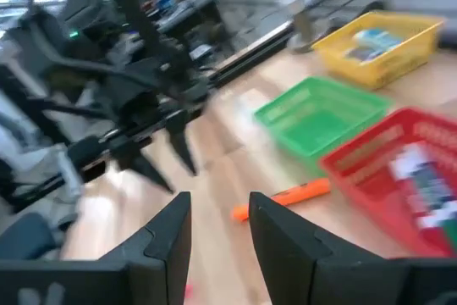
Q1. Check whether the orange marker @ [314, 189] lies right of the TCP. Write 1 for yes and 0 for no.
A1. 1

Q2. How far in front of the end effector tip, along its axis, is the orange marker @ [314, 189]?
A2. 0.19 m.

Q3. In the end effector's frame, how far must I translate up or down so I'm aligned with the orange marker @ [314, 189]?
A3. Down by 0.10 m.

